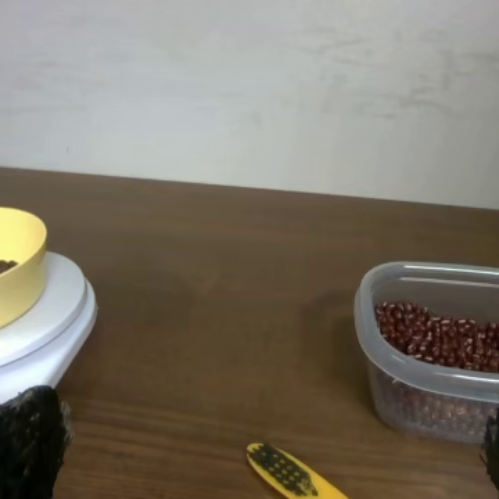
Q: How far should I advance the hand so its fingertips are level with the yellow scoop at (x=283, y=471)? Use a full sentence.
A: The axial distance from the jaws to the yellow scoop at (x=283, y=471) is 10.7 centimeters.
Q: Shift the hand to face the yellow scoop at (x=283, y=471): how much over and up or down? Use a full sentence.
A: The end effector points straight at the yellow scoop at (x=283, y=471) after shifting 0.0 centimeters right and 14.9 centimeters down.
